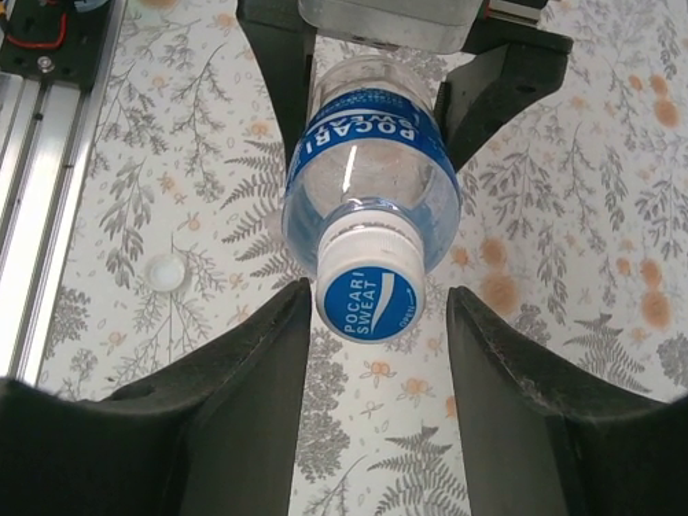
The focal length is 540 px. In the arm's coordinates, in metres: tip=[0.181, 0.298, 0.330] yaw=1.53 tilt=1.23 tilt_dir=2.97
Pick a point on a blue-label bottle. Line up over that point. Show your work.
Blue-label bottle: pixel (371, 155)
Where the gripper would land: (378, 297)
Error right in the image: about -0.003 m
Error up in the image: about 0.044 m
Image right, in the arm's axes = (cos(yaw), sin(yaw)) = (cos(1.53), sin(1.53)) = (0.041, 0.999)
Image up, in the arm's axes = (-sin(yaw), cos(yaw)) = (-0.999, 0.041)
Move = error right * image right + error up * image up = -0.003 * (0.041, 0.999) + 0.044 * (-0.999, 0.041) = (-0.044, -0.001) m
New position = tip + move = (0.181, 0.298) + (-0.044, -0.001) = (0.137, 0.297) m
Length of the move = sqrt((-0.044)^2 + (-0.001)^2) = 0.044 m
Lined up to begin with (within 0.02 m)? 0.044 >= 0.02, so no
